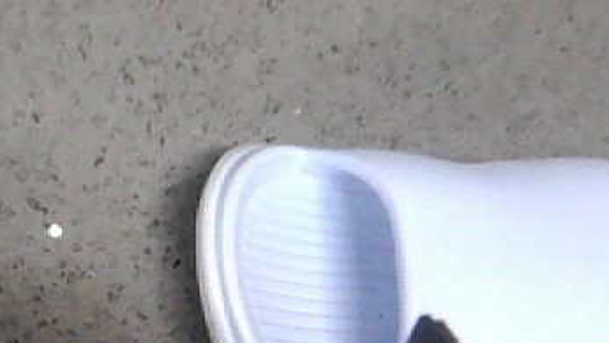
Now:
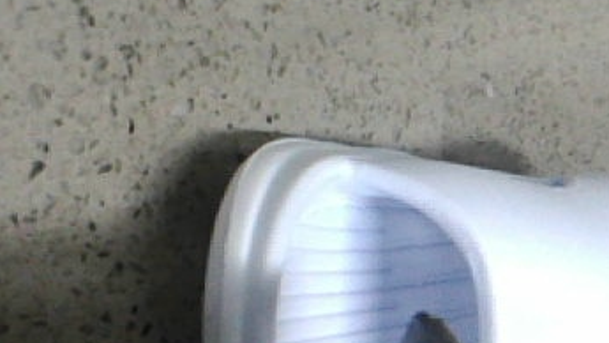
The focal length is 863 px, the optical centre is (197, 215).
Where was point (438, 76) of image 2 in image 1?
[422, 116]
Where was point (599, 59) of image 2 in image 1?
[605, 106]
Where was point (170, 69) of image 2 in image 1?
[189, 107]
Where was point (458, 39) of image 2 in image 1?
[439, 90]
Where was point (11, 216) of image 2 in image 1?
[83, 186]
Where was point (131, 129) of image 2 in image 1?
[162, 141]
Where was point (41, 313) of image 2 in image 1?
[103, 243]
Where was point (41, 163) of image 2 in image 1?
[102, 158]
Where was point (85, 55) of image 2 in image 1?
[130, 99]
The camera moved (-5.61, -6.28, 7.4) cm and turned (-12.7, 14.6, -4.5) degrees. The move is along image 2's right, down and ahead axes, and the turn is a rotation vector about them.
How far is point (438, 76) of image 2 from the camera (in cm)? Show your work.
Match in image 1: (422, 116)
Lens distortion: small
With the camera's turn undone = (422, 116) rotated by (12.7, -14.6, 4.5) degrees = (217, -70)
Parallax in x = 217 − 438 = -221 px
Pixels from centre = 217 − 197 = 20 px
Depth = (focal length × move right − pixels from centre × move ahead) / parallax = (863 × (-5.61) − 20 × 7.4) / (-221) = (-4841.43 − 148) / (-221) = -4989.43 / (-221) = 22.6 cm
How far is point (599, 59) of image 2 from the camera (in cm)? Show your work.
Match in image 1: (605, 106)
Lens distortion: small
With the camera's turn undone = (605, 106) rotated by (12.7, -14.6, 4.5) degrees = (387, -56)
Parallax in x = 387 − 599 = -212 px
Pixels from centre = 387 − 197 = 190 px
Depth = (focal length × move right − pixels from centre × move ahead) / parallax = (863 × (-5.61) − 190 × 7.4) / (-212) = (-4841.43 − 1406) / (-212) = -6247.43 / (-212) = 29.5 cm
